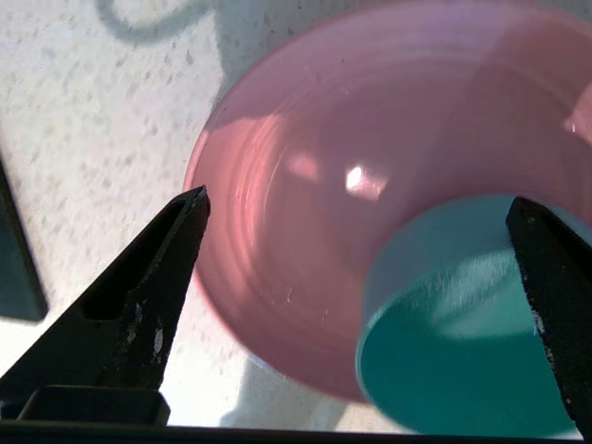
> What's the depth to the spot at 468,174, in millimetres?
161
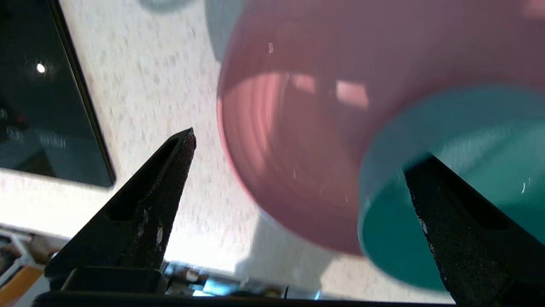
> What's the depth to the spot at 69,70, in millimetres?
169
